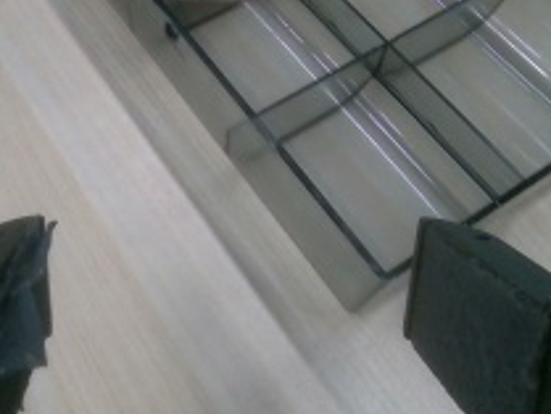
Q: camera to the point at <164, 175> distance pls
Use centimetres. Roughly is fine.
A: Roughly 19 centimetres.
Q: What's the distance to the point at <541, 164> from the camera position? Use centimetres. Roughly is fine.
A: The depth is 21 centimetres.
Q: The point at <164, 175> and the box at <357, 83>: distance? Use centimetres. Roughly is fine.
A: Roughly 7 centimetres.
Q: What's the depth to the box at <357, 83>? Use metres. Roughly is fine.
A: Estimated at 0.20 metres.
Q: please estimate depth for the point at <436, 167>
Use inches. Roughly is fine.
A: Maybe 8 inches.
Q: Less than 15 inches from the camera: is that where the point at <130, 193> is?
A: yes
